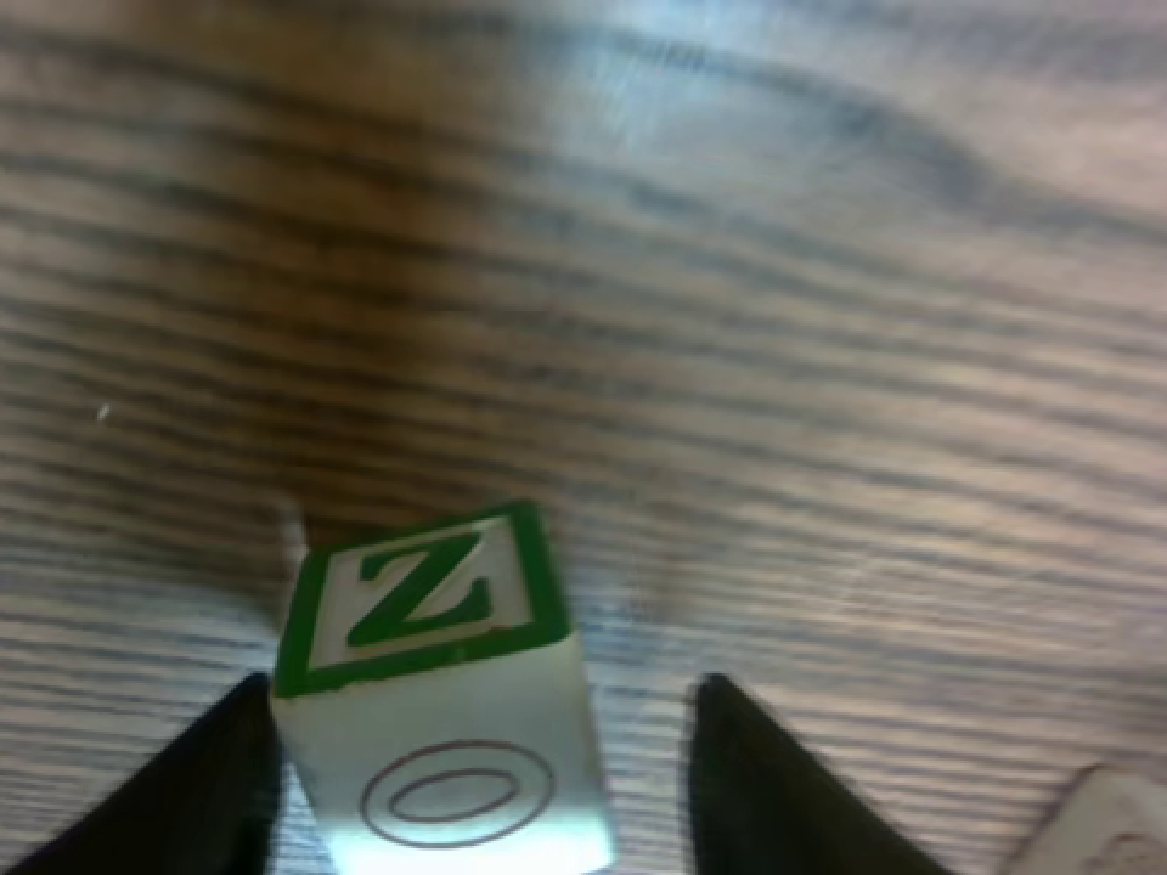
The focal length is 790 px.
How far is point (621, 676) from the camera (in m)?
0.112
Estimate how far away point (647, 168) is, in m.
0.087
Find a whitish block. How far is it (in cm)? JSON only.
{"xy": [431, 701], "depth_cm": 7.5}
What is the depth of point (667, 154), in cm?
8.7
